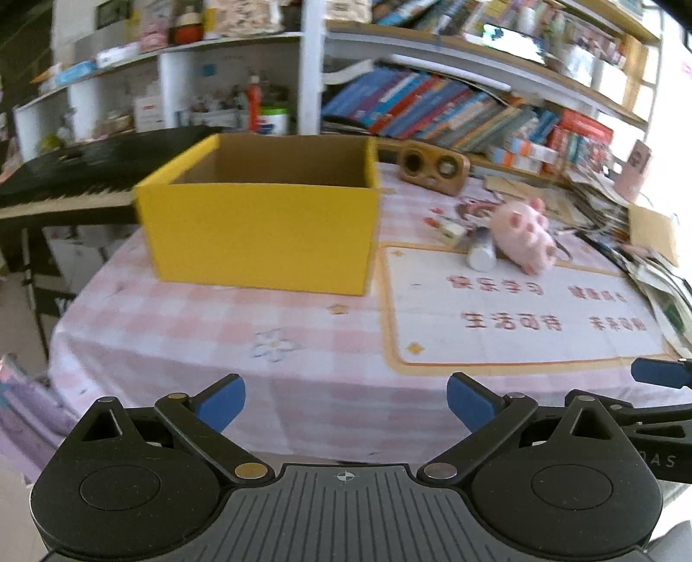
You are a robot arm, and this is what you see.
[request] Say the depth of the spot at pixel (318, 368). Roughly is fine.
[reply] Its depth is about 26 centimetres.
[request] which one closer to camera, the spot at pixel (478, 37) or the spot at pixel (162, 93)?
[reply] The spot at pixel (478, 37), it seems.
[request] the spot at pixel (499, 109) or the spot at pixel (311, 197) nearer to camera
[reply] That would be the spot at pixel (311, 197).
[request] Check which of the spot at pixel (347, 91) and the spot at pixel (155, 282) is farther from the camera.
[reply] The spot at pixel (347, 91) is more distant.
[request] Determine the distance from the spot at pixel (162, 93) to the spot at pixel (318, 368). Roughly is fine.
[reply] ~85 centimetres
